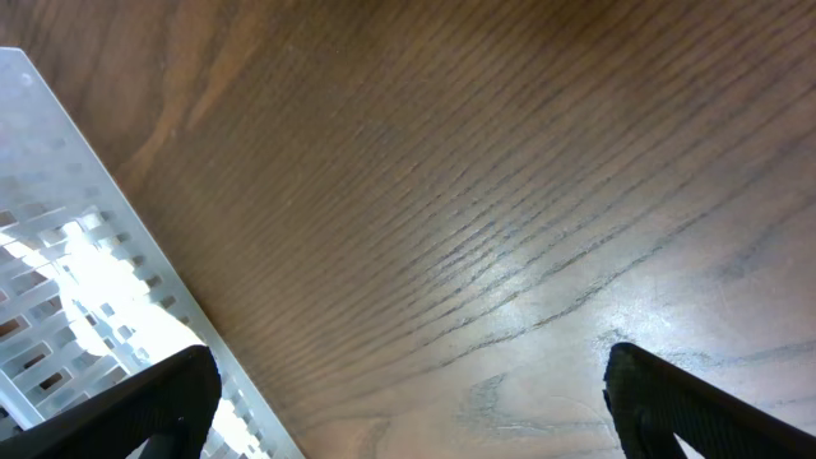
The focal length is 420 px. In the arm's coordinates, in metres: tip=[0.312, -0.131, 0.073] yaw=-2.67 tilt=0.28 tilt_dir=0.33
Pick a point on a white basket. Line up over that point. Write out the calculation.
White basket: at (100, 311)
Where the gripper would land: (462, 235)
Error right in the image ≈ -0.166 m
Error up in the image ≈ -0.044 m
Image right, in the arm's axes = (cos(yaw), sin(yaw)) = (cos(-2.67), sin(-2.67)) = (-0.891, -0.454)
Image up, in the arm's axes = (-sin(yaw), cos(yaw)) = (0.454, -0.891)
Move = error right × image right + error up × image up = -0.166 × (-0.891, -0.454) + (-0.044) × (0.454, -0.891) = (0.128, 0.115) m
New position = tip + move = (0.312, -0.131) + (0.128, 0.115) = (0.440, -0.016) m
Distance to move = √(0.128² + 0.115²) = 0.172 m
Lined up before the move (within 0.02 m)? 0.172 ≥ 0.02, so no
